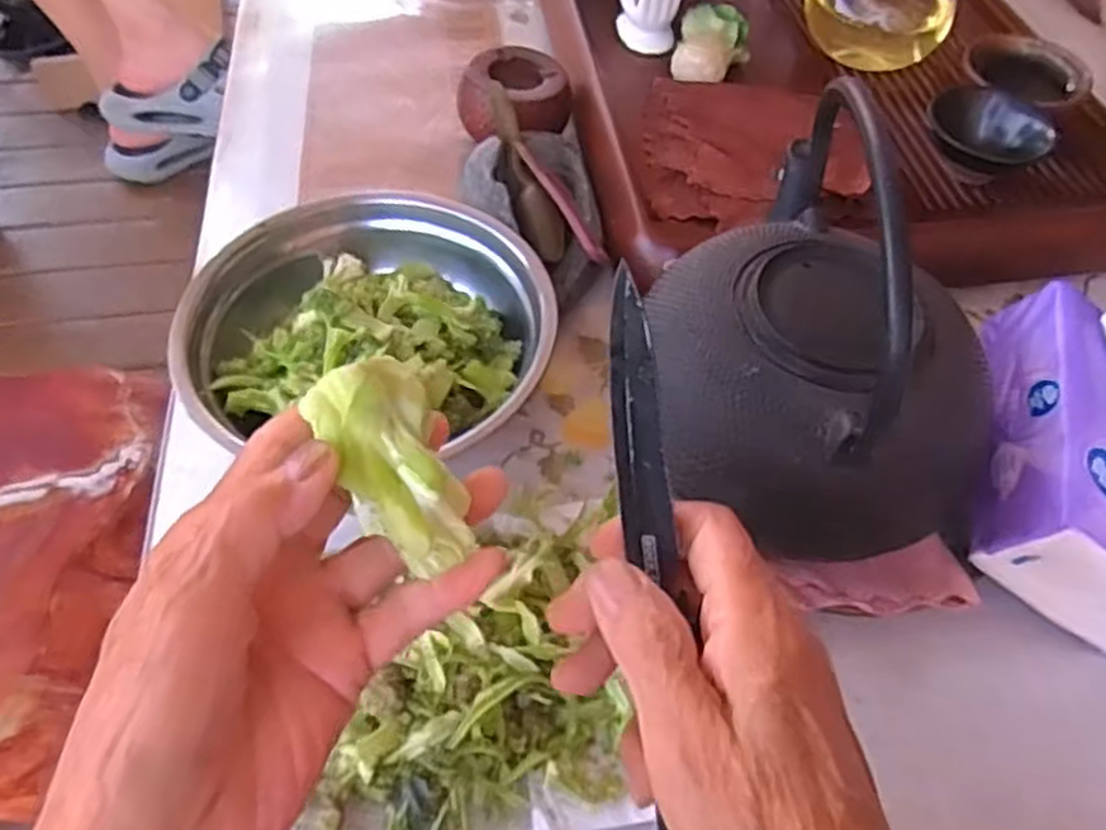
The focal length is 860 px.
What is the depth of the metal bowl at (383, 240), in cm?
48.6
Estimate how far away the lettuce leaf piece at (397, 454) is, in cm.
25.7
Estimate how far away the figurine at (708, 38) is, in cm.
61.9
